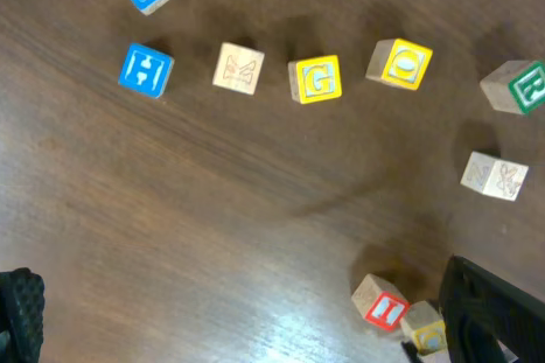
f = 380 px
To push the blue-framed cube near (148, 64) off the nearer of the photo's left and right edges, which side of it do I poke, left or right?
Right
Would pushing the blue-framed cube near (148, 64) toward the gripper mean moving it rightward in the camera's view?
Yes
